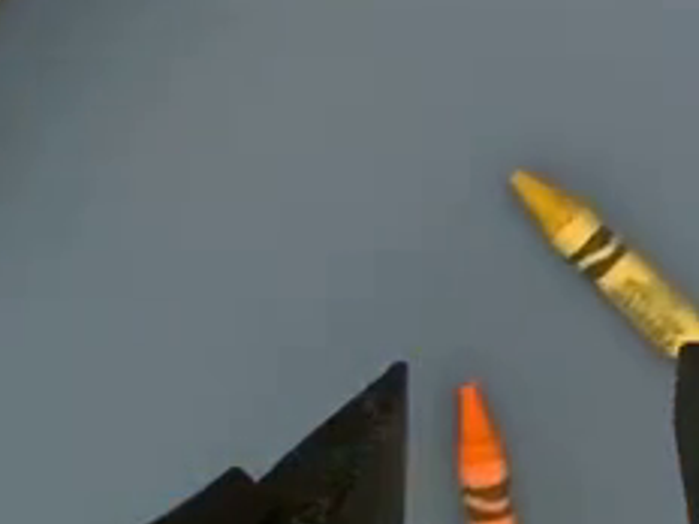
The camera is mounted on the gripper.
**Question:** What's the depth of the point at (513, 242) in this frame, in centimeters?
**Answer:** The z-distance from the camera to the point at (513, 242) is 17.7 cm.

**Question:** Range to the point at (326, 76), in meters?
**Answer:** In this image, the depth of the point at (326, 76) is roughly 0.179 m.

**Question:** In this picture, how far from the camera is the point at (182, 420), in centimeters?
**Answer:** From the viewpoint of this photo, the point at (182, 420) is 18.7 cm away.

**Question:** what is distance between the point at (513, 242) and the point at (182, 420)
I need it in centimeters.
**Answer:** As the crow flies, the point at (513, 242) to the point at (182, 420) is 7.0 cm.

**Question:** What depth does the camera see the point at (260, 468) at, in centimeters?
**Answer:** From the lens, the point at (260, 468) is about 18.4 cm away.

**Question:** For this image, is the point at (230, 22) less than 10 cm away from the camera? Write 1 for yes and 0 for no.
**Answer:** 0

